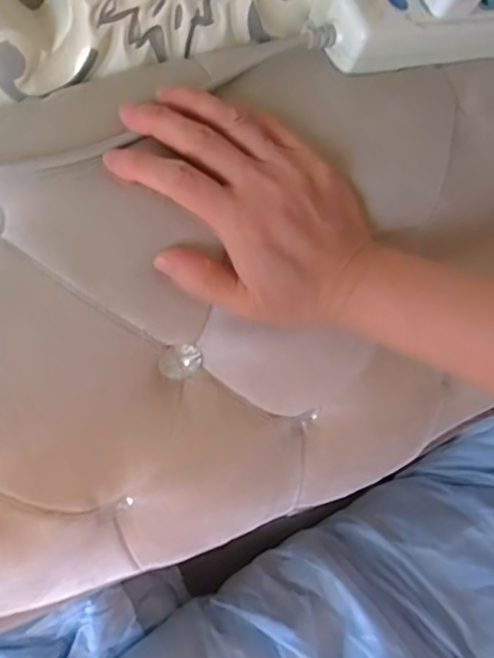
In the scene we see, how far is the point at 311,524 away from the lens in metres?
0.702

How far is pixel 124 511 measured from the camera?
1.405 ft

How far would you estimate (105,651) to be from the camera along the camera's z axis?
56.6 cm

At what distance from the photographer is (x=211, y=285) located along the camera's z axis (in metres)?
0.322

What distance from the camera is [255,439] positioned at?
0.423 m

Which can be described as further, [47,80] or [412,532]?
[412,532]

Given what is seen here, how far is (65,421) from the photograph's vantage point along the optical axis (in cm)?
33.4

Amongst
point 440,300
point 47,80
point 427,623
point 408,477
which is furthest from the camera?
point 408,477

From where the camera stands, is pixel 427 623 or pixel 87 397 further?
pixel 427 623

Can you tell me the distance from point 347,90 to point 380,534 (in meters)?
0.480

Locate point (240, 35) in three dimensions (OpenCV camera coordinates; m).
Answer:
(-0.005, -0.183, 0.387)

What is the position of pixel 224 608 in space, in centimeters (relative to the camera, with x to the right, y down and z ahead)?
(-2.3, 27.5, 60.2)

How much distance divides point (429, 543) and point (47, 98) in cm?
57.2

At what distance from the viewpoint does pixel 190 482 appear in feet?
1.388

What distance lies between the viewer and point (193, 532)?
47.7 cm

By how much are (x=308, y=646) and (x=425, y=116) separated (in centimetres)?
46.8

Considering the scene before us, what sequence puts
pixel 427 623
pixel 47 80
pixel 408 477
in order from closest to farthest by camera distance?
1. pixel 47 80
2. pixel 427 623
3. pixel 408 477

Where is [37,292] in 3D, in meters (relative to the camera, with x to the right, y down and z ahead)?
(-0.107, -0.018, 0.309)

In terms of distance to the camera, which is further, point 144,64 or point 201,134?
point 144,64

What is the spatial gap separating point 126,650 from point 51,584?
19.4cm

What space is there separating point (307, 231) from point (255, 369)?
88 millimetres

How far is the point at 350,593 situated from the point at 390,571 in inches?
2.30

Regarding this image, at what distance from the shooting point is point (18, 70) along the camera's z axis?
34.1 centimetres
